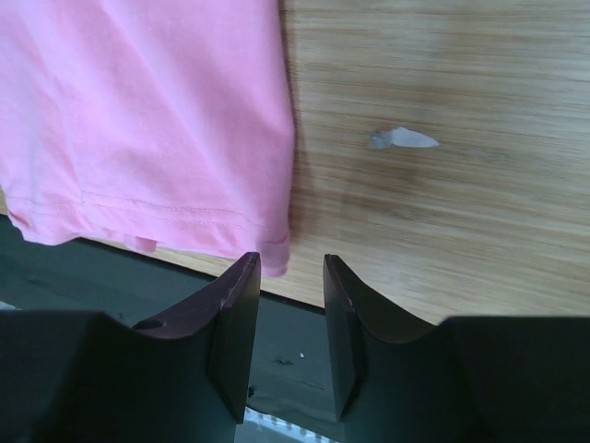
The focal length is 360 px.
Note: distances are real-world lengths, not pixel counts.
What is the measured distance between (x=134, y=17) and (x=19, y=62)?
0.277ft

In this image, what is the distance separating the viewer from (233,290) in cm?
10.2

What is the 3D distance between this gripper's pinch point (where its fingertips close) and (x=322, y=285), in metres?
0.04

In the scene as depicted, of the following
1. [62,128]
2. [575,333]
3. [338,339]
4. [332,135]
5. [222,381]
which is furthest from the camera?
[62,128]

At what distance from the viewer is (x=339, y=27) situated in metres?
0.12

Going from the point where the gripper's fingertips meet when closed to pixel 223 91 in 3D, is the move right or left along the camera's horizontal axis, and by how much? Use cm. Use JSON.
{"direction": "left", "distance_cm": 2.6}

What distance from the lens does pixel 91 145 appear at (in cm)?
17.5

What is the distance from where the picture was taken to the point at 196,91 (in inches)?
5.62

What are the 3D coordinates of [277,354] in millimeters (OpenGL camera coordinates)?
(-11, -81, -217)

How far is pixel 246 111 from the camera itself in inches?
5.54

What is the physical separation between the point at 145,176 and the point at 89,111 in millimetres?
40

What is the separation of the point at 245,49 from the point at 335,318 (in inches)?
3.90

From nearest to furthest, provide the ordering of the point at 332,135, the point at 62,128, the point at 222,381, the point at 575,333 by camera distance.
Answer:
the point at 575,333 → the point at 222,381 → the point at 332,135 → the point at 62,128

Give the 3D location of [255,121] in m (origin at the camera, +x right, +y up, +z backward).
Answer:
(-0.016, 0.039, -0.141)

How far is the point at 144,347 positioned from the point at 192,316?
0.129ft

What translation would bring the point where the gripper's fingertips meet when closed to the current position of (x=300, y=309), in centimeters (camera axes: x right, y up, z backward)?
(0.5, -2.9, -4.4)

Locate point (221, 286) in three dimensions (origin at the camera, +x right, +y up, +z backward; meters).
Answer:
(-0.022, -0.019, -0.104)

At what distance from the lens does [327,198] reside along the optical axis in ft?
0.51

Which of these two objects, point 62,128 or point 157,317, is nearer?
point 157,317

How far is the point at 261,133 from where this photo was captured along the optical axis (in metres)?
0.14

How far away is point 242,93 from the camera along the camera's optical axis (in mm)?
139

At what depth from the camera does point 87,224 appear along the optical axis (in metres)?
0.21

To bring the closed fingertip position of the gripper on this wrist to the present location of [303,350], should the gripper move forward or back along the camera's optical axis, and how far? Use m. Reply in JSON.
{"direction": "forward", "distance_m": 0.057}

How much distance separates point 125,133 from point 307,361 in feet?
0.51

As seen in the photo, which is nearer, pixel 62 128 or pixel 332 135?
pixel 332 135

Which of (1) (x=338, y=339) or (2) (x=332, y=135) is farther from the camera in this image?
(2) (x=332, y=135)
